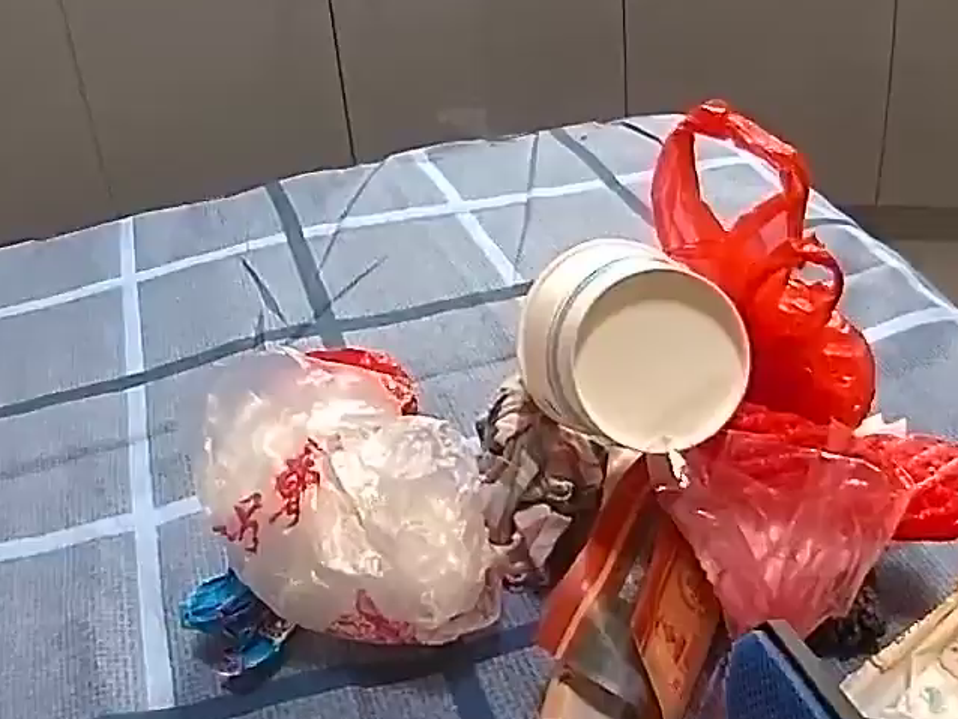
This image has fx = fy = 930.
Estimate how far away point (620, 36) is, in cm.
124.1
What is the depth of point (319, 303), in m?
0.499
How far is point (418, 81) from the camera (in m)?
1.338
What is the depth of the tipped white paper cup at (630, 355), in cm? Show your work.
Real size ≈ 5.5 cm
Opposite edges: (589, 438), (677, 262)
Apparent size = sqrt((677 - 589)^2 + (438 - 262)^2) = 197 px
Distance from the camera = focal length * real size / apparent size = 930 * 5.5 / 197 = 26.0 cm
